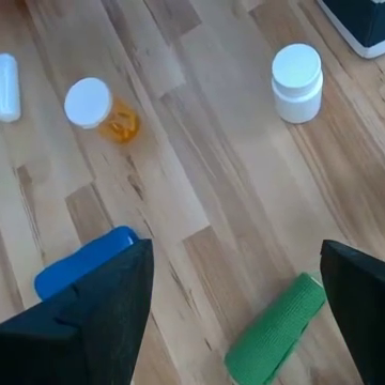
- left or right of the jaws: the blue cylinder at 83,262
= left
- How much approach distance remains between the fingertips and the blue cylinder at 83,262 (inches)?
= 7
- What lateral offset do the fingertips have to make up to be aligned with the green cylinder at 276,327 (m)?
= 0.04 right
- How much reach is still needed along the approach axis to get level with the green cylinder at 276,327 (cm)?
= 13
